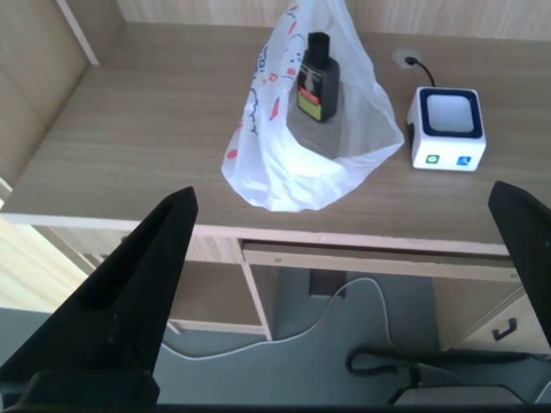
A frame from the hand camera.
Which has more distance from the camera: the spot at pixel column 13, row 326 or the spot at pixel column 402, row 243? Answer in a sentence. The spot at pixel column 13, row 326 is the farther one.
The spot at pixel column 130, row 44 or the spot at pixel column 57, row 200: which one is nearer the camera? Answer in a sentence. That's the spot at pixel column 57, row 200.
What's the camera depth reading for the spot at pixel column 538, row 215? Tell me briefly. 3.9 in or so.
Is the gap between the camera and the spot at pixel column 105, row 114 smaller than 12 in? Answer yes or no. No.
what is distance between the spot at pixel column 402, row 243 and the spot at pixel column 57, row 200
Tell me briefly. Somewhere around 17.8 in.
